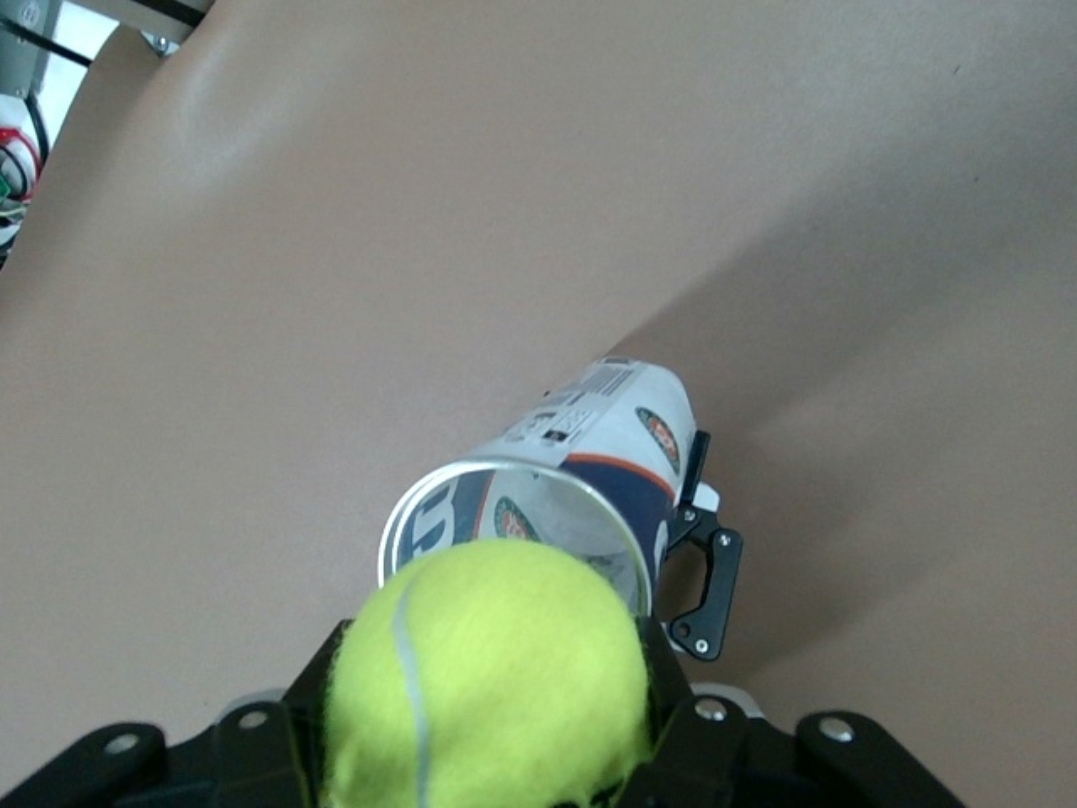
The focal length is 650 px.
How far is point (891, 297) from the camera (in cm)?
31.7
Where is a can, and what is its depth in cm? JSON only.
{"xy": [584, 475], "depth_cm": 16.6}
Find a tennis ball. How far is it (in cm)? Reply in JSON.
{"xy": [488, 677], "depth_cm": 11.2}
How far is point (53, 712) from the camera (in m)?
0.56
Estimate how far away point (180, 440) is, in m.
0.46
